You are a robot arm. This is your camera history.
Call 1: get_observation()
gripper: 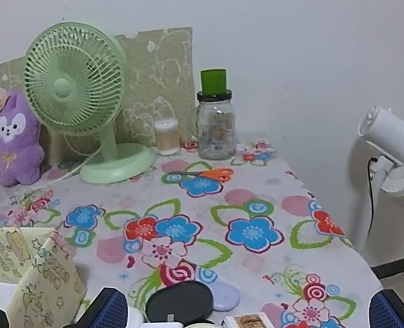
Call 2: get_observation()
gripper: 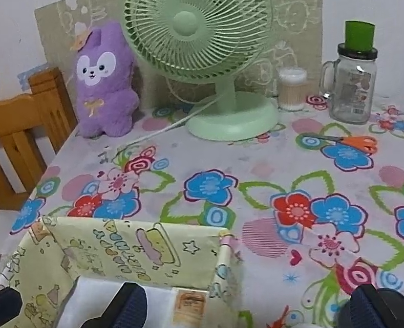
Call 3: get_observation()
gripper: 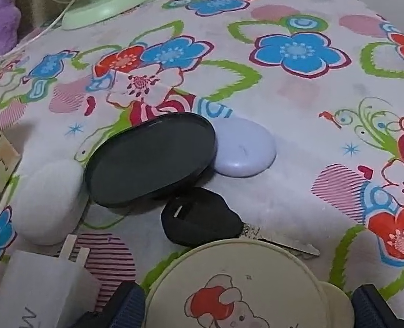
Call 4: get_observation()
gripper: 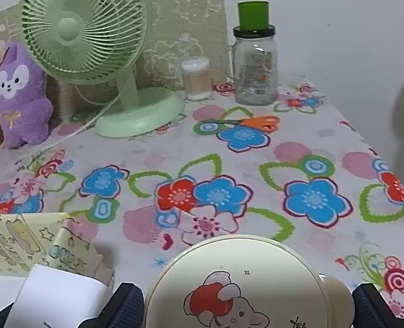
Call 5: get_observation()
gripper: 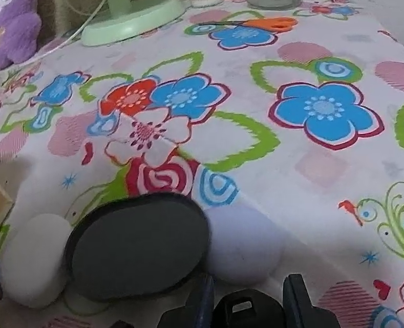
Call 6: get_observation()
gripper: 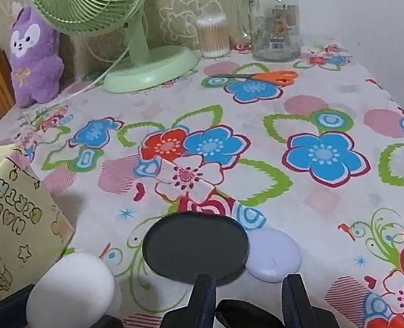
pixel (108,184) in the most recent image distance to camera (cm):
30.7
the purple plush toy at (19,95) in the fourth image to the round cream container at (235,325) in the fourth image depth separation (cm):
44.1
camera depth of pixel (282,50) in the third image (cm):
24.8
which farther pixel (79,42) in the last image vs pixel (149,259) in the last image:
pixel (79,42) in the last image
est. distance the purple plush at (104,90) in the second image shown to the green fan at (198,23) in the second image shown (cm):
25.6
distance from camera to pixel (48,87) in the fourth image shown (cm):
63.7
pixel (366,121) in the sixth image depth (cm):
31.5
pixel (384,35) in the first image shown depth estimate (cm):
72.4
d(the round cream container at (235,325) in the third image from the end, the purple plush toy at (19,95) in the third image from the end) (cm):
61.3
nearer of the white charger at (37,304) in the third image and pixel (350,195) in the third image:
white charger at (37,304) in the third image
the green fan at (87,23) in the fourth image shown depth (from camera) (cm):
38.3
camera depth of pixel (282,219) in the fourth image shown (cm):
32.9
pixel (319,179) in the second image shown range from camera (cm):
41.7
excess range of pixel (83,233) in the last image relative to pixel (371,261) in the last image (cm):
7.8
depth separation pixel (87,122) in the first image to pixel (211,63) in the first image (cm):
17.8
